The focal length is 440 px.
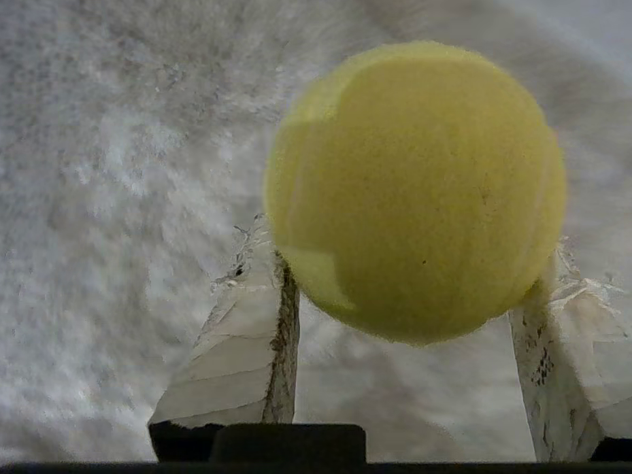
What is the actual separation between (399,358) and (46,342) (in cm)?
26.3

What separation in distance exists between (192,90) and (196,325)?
166 mm

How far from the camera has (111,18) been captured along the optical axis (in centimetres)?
22.2

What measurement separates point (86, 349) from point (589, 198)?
1.191ft

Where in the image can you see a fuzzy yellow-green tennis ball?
[416,190]

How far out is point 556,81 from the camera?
0.207m

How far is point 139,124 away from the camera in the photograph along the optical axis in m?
0.249

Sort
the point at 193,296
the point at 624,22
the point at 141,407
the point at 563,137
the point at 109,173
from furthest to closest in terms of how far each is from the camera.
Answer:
the point at 141,407 → the point at 193,296 → the point at 109,173 → the point at 563,137 → the point at 624,22

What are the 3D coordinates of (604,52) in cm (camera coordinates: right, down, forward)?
(13.8, -8.9, 19.8)

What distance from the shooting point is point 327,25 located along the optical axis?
209 millimetres

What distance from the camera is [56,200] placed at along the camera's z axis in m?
0.282

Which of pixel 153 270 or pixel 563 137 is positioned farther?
pixel 153 270

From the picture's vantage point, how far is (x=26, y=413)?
405 mm

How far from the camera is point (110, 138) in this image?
0.255 m

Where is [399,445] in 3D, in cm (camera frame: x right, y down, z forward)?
(7.4, 18.3, 37.8)

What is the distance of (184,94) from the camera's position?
9.31 inches

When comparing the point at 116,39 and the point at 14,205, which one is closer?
the point at 116,39

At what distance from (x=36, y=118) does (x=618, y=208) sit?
0.327m
